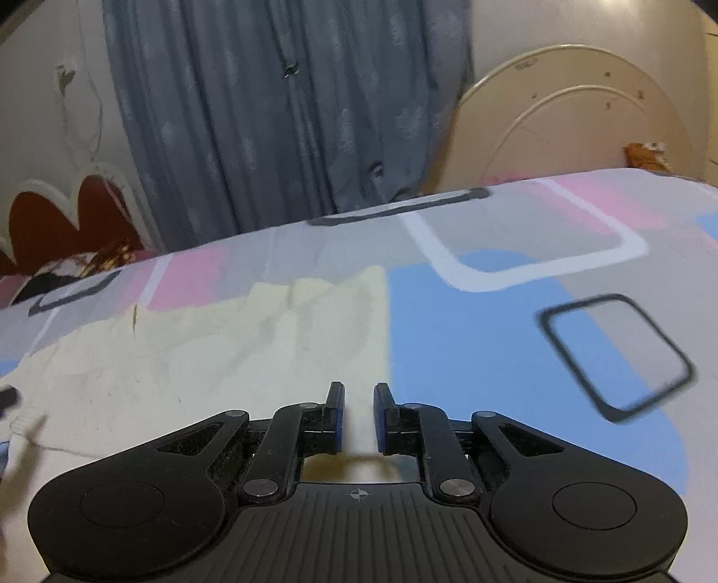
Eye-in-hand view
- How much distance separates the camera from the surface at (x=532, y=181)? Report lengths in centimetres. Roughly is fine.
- 42 centimetres
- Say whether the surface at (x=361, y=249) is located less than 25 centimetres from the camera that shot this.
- no
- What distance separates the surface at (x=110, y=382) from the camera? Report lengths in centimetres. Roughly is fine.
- 24 centimetres
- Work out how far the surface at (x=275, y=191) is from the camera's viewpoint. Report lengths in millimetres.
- 1193 millimetres
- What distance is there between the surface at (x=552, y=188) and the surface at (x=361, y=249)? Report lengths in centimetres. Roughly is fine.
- 30 centimetres
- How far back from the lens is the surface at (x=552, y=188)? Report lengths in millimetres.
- 398 millimetres
